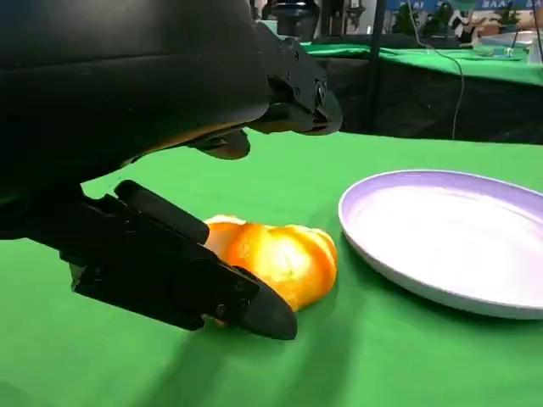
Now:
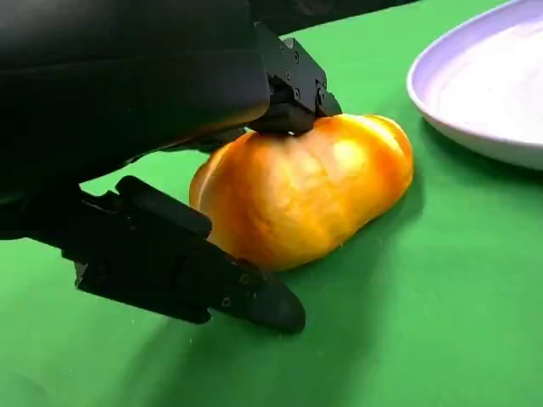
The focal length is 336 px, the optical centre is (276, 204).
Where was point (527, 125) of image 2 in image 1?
[402, 255]
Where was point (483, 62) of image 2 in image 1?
[385, 203]
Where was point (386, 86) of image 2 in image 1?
[321, 197]
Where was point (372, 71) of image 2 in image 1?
[311, 180]
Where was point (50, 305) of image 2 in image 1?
[8, 315]
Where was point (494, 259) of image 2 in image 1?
[371, 335]
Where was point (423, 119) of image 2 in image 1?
[343, 231]
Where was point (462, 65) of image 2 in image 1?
[373, 201]
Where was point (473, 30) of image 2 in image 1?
[382, 180]
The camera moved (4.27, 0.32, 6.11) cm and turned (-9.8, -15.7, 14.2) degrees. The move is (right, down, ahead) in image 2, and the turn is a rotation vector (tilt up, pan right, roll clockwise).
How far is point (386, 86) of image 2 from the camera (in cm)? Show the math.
Same point in image 1: (321, 197)
Lens distortion: small
Without the rotation = (321, 197) rotated by (9.8, 15.7, -14.2) degrees = (411, 112)
Shift in y = 112 - 86 = 26 px
Pixels from centre = 112 - 204 = -92 px
Depth = (focal length × move down - pixels from centre × move ahead) / shift = (336 × 0.32 - (-92) × 6.11) / 26 = (107.52 - (-562.12)) / 26 = 669.64 / 26 = 25.8 cm
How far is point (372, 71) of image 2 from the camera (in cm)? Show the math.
Same point in image 1: (311, 180)
Lens distortion: small
Without the rotation = (311, 180) rotated by (9.8, 15.7, -14.2) degrees = (396, 97)
Shift in y = 97 - 71 = 26 px
Pixels from centre = 97 - 204 = -107 px
Depth = (focal length × move down - pixels from centre × move ahead) / shift = (336 × 0.32 - (-107) × 6.11) / 26 = (107.52 - (-653.77)) / 26 = 761.29 / 26 = 29.3 cm
